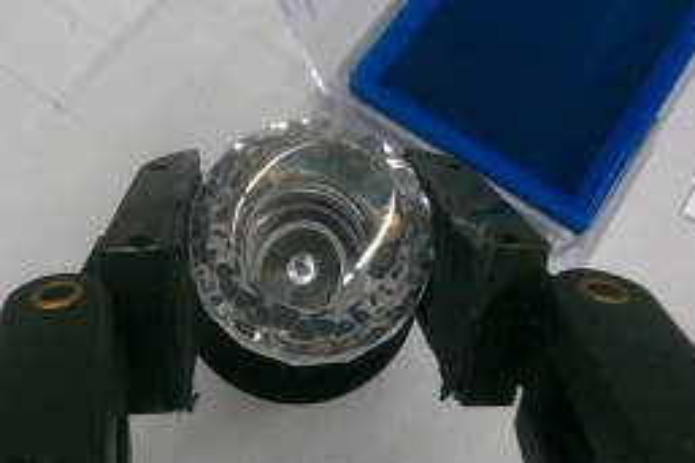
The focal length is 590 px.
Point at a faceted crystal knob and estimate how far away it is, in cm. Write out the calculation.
Position in the image: (312, 245)
Edge pixels: (310, 120), (310, 364)
Size in pixels = 364 - 120 = 244 px
True size ≈ 4.1 cm
Depth = focal length * true size / size in pixels = 590 * 4.1 / 244 = 9.9 cm
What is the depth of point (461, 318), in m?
0.087
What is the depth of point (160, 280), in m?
0.081
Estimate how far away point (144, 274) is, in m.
0.081
